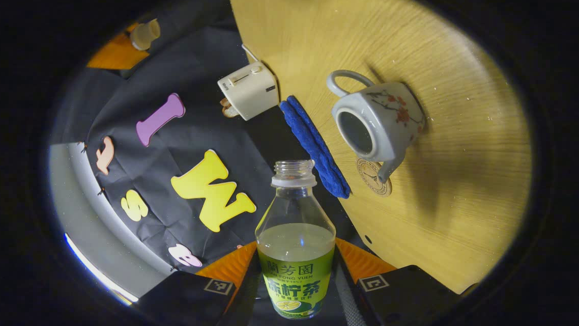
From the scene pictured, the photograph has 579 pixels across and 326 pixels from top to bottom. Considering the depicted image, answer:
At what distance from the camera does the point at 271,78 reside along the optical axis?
37.8 centimetres

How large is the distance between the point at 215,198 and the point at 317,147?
49.7 centimetres

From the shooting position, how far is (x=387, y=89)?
9.9cm

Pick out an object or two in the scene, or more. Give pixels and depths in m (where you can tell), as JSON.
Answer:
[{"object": "lidless grey floral teapot", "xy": [375, 121], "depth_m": 0.095}, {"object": "round coaster", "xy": [375, 178]}, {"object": "wooden table", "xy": [466, 139]}]

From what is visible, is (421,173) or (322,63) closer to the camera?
(421,173)

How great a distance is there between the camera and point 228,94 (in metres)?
0.37

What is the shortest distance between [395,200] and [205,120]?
2.237 feet

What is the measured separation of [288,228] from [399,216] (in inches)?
10.98

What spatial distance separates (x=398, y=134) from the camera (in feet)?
0.31

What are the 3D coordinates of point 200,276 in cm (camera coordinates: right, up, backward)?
(-5.0, -7.0, -5.8)

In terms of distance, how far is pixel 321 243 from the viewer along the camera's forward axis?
91 mm

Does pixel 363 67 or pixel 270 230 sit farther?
pixel 363 67

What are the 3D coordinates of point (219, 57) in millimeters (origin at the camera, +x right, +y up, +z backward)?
(-281, 481, -475)

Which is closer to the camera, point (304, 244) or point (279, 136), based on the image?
point (304, 244)

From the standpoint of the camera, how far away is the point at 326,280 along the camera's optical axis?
0.10m

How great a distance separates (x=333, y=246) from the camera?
98mm

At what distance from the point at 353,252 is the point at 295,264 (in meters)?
0.04

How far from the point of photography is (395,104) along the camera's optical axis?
96 mm
